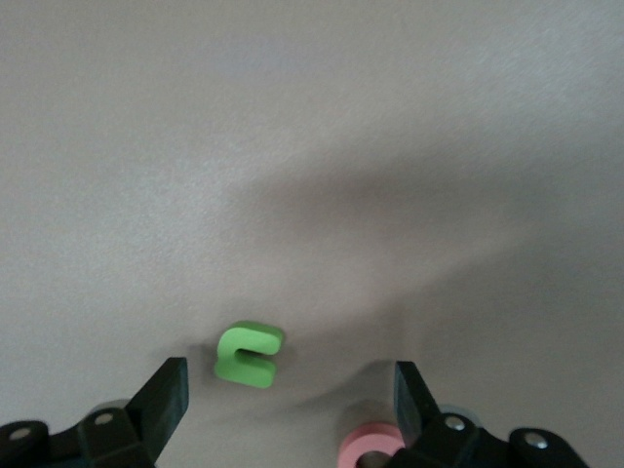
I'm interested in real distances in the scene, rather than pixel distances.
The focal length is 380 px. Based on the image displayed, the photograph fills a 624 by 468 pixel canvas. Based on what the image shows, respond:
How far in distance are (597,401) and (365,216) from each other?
12.1cm

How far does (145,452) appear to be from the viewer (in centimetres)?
8.6

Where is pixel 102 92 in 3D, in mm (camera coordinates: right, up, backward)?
(-85, 59, -150)

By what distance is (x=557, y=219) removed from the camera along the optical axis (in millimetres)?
146

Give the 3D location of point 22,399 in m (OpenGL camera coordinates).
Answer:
(-0.129, -0.071, -0.165)

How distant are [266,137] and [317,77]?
30 mm

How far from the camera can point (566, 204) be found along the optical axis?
14.6 cm

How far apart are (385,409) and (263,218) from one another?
94mm

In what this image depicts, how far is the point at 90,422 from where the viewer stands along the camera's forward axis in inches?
4.09

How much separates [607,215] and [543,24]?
7.7cm

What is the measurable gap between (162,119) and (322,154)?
6.5cm

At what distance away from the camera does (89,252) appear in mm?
157

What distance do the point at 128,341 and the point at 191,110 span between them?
0.329 feet

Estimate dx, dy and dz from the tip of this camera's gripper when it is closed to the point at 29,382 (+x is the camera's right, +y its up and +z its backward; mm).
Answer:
(-115, -1, 0)

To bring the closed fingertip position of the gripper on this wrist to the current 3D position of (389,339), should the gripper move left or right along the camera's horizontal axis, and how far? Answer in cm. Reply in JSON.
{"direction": "right", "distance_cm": 4.1}

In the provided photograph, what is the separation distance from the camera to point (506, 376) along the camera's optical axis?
15.4 centimetres

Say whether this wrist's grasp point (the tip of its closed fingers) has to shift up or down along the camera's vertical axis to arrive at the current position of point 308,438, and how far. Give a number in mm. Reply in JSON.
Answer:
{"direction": "down", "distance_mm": 23}

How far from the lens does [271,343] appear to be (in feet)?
0.491

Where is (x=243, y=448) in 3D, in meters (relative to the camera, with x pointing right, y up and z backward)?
(-0.031, -0.091, -0.163)

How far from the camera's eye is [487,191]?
14.7 cm

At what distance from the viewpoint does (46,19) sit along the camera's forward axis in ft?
0.486

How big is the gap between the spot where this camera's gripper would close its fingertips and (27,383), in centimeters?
11.6
